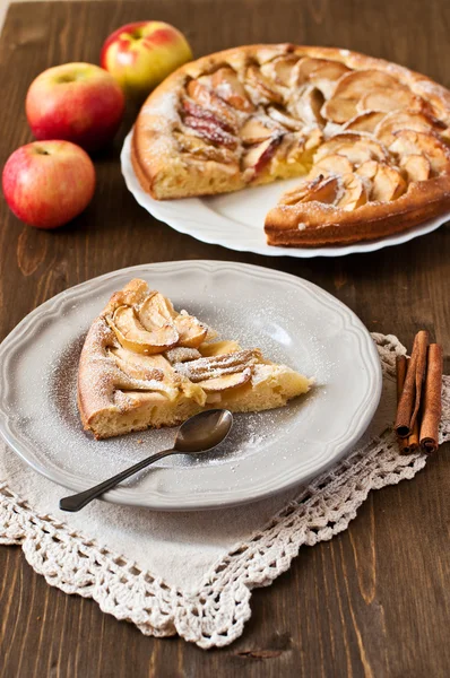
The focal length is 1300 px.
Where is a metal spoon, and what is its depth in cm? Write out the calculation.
Position in the image: (184, 443)
Edges: (62, 509), (232, 416)
Span in pixels = √((232 - 62)² + (509 - 416)²) = 194 px
True span ≈ 11.7 cm
Depth = focal length × true span / span in pixels = 1300 × 11.7 / 194 = 78.4 cm
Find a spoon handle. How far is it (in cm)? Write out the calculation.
Position in the image: (109, 484)
Edges: (61, 510), (174, 450)
Span in pixels = √((174 - 61)² + (510 - 450)²) = 128 px
True span ≈ 7.3 cm
Depth = focal length × true span / span in pixels = 1300 × 7.3 / 128 = 74.1 cm
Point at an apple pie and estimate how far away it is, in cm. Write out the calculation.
Position in the image: (169, 367)
Edges: (80, 358), (309, 383)
Span in pixels = √((309 - 80)² + (383 - 358)²) = 230 px
True span ≈ 14.5 cm
Depth = focal length × true span / span in pixels = 1300 × 14.5 / 230 = 82.0 cm
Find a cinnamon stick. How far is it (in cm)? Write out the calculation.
Position in the image: (413, 387)
Edges: (401, 437), (424, 330)
Span in pixels = √((424 - 401)² + (437 - 330)²) = 109 px
True span ≈ 7.0 cm
Depth = focal length × true span / span in pixels = 1300 × 7.0 / 109 = 83.5 cm
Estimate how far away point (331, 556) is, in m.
0.750
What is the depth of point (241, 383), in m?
0.811
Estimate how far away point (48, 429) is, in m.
0.794
